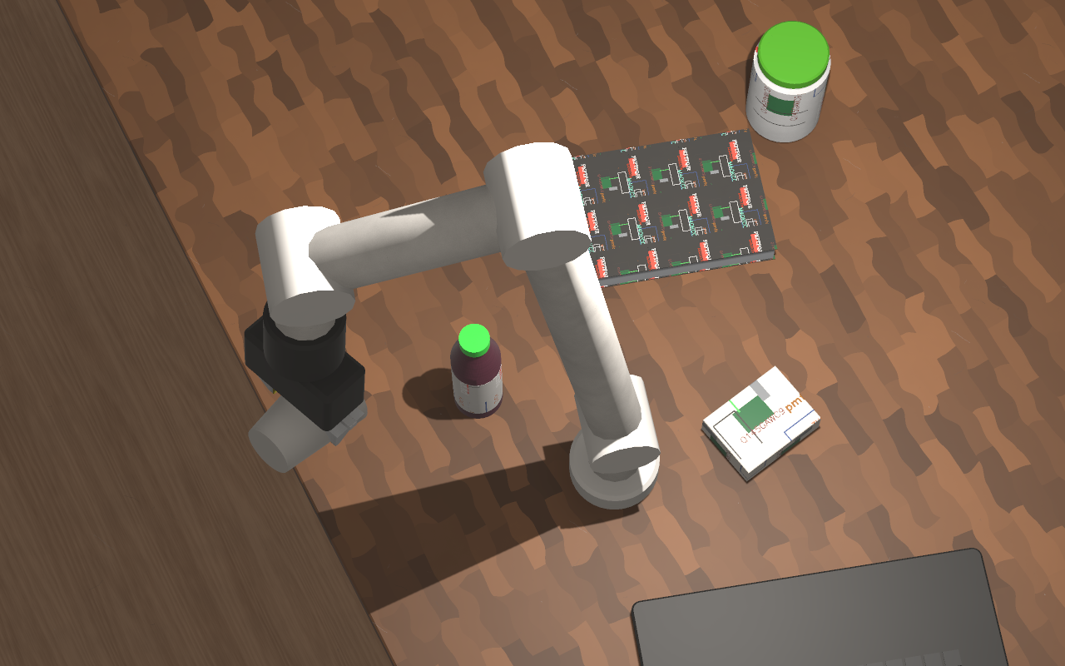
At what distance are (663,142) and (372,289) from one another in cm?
34.4

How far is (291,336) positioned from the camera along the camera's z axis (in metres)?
2.03

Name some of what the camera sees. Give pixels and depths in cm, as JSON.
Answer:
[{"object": "jar", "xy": [788, 82], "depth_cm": 251.1}, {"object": "box", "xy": [760, 423], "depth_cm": 248.4}]

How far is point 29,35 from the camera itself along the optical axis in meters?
3.75

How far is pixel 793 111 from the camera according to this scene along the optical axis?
256.0 cm

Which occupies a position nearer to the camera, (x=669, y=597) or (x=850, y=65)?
(x=669, y=597)

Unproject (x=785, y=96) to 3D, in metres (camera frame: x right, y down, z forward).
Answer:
(0.259, -0.243, 2.531)

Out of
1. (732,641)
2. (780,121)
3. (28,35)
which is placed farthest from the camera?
(28,35)

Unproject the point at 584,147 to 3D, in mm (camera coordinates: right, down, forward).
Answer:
(56, -198, 2633)

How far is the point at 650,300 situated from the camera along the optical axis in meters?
2.57

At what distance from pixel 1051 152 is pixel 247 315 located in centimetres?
86.9

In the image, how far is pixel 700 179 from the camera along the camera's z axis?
2.59m

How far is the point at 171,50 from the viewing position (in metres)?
2.68

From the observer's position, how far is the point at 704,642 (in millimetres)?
2416

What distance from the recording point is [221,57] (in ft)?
8.78

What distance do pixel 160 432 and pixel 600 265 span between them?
1147 millimetres

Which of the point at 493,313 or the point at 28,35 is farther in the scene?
the point at 28,35

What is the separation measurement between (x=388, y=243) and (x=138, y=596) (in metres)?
1.62
